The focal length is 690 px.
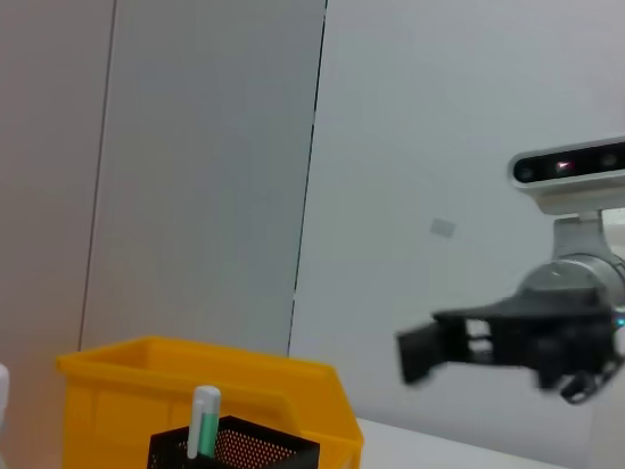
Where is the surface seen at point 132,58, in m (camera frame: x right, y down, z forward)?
(-0.165, -0.162, 0.645)

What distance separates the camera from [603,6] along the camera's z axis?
0.848 metres

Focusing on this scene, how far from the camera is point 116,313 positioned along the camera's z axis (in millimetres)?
658

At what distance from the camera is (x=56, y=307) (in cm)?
58.8

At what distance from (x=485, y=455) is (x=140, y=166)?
51.4 cm

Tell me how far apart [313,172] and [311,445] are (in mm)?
609

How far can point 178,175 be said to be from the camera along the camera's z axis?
72.2 cm

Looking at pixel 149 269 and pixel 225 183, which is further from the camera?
pixel 225 183

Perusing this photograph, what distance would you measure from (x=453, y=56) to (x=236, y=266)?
0.396 meters

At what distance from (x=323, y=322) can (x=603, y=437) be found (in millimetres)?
1629

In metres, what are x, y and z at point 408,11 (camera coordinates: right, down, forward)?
(0.128, -0.299, 0.941)

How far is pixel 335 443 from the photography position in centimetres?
59.5

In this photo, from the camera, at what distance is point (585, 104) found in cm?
85.2

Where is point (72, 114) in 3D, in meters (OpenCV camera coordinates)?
(-0.201, -0.100, 0.586)

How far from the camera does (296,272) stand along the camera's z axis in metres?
0.987

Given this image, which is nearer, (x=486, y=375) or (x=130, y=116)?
(x=130, y=116)

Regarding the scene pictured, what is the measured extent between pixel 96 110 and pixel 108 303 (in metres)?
0.176

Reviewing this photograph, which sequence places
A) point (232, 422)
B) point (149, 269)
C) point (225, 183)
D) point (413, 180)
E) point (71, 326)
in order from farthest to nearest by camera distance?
point (413, 180) > point (225, 183) > point (149, 269) > point (71, 326) > point (232, 422)

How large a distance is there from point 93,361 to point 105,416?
58 millimetres

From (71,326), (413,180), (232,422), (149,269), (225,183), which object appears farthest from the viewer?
(413,180)

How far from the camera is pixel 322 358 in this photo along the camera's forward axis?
0.969 m

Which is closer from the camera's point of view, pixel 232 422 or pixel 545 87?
pixel 232 422

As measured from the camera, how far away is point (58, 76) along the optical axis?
569 millimetres
